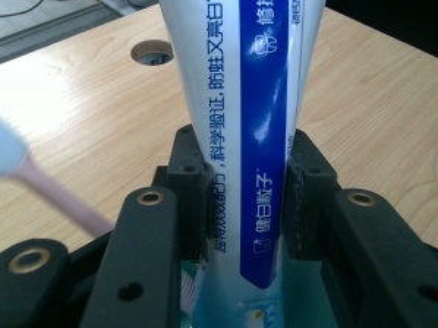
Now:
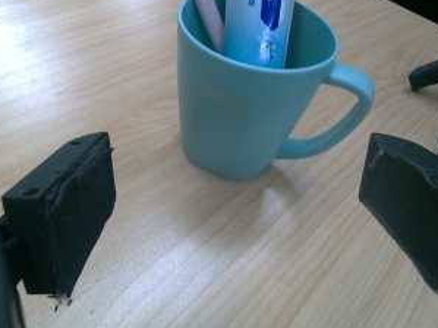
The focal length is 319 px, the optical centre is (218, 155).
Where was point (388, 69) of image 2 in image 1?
[426, 166]
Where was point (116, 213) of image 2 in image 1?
out of view
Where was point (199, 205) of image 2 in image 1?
out of view
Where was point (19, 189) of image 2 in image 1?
on the gripper
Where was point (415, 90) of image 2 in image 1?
out of view
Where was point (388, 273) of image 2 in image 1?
out of view
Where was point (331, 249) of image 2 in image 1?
out of view
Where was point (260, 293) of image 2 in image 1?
out of view
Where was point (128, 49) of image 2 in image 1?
[83, 185]
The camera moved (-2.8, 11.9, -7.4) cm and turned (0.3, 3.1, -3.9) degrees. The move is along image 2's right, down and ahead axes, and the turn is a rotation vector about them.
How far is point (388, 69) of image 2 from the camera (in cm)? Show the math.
Same point in image 1: (426, 166)
Lens distortion: small
With the camera's turn undone = (426, 166) rotated by (-0.3, -3.1, 3.9) degrees = (401, 180)
Disparity in y = 180 - 69 = 111 px
Pixels from centre = 180 - 155 = 25 px
Depth = (focal length * move down - pixels from centre * move ahead) / disparity = (319 * 11.9 - 25 * (-7.4)) / 111 = (3796.1 - (-185)) / 111 = 3981.1 / 111 = 35.9 cm
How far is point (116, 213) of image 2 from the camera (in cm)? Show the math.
Same point in image 1: out of view, so can't triangulate
Depth ~ 19.9 cm
